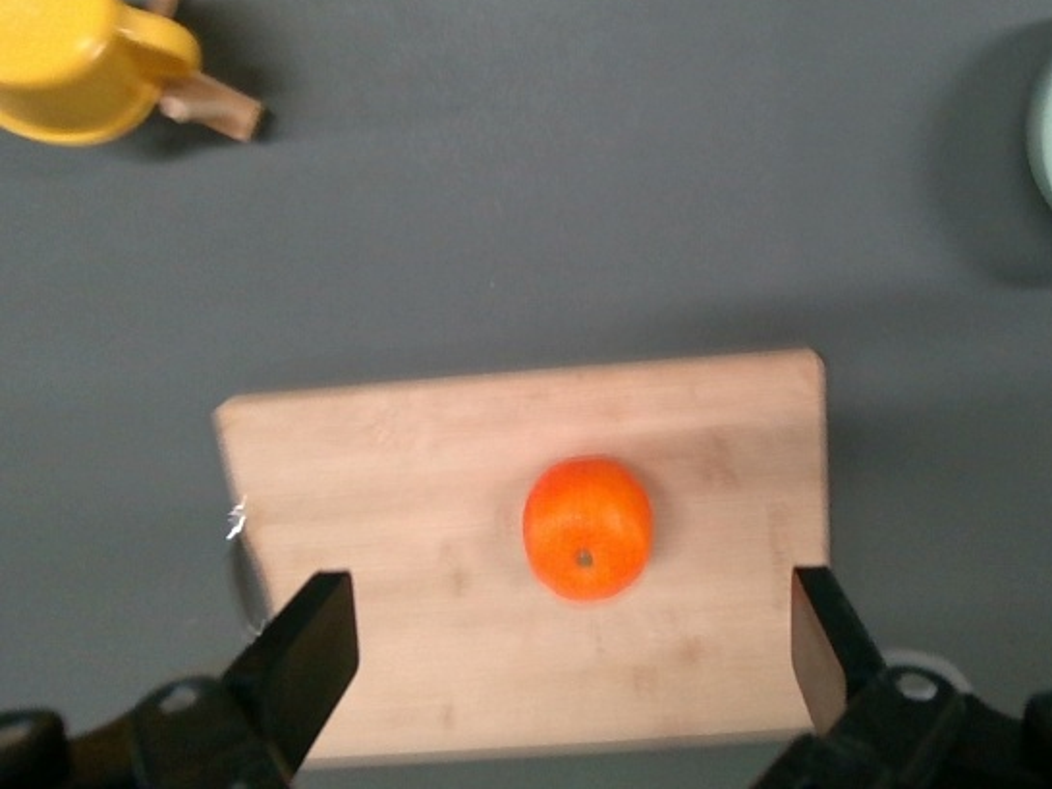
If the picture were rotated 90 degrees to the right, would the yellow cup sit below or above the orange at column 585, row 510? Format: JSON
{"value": "above"}

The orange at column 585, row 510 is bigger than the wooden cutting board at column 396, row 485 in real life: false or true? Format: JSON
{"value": "false"}

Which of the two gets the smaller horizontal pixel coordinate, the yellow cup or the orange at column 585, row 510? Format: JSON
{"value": "the yellow cup"}

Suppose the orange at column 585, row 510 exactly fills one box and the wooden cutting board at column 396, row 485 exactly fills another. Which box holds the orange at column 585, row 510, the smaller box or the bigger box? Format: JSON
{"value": "the smaller box"}

